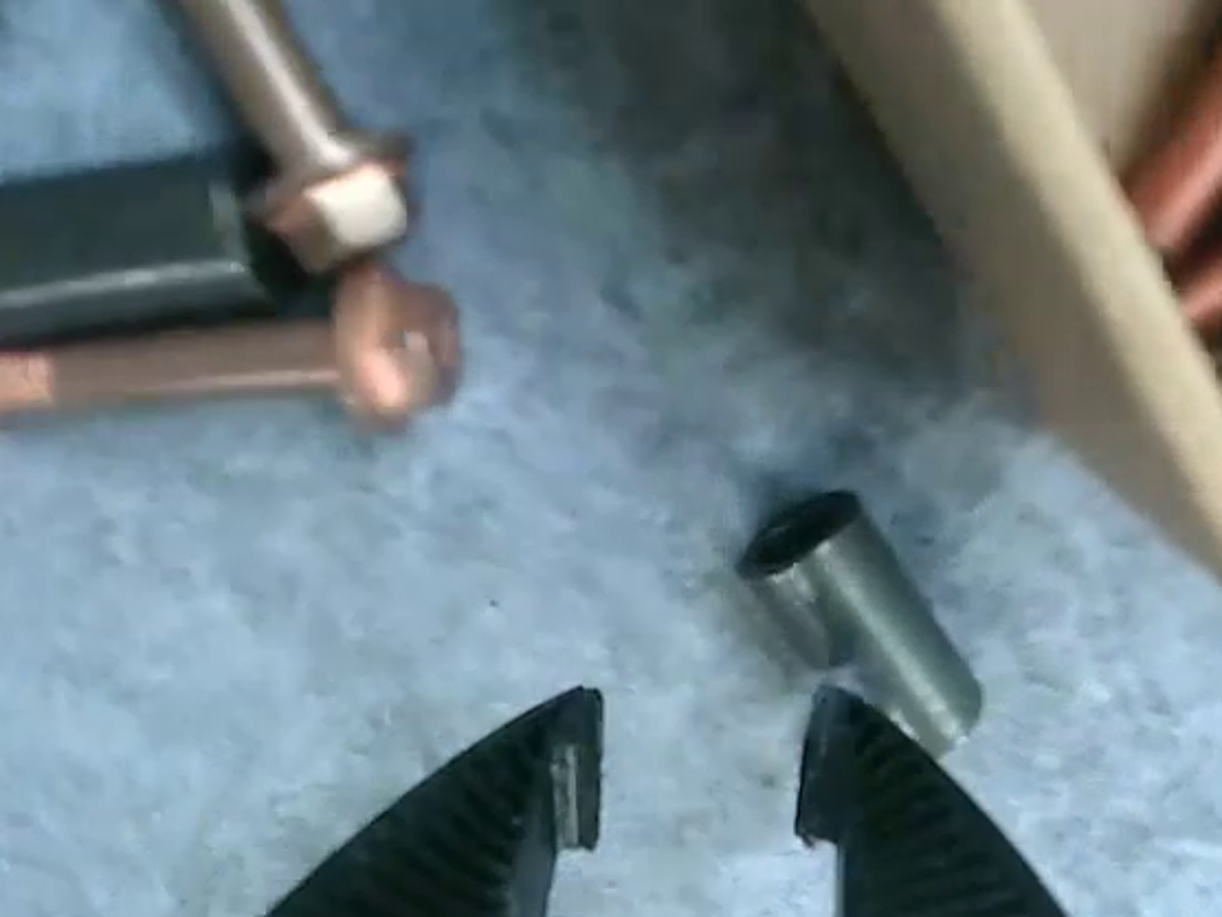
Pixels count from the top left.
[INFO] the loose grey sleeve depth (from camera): 12 centimetres
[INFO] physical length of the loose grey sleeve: 4 centimetres
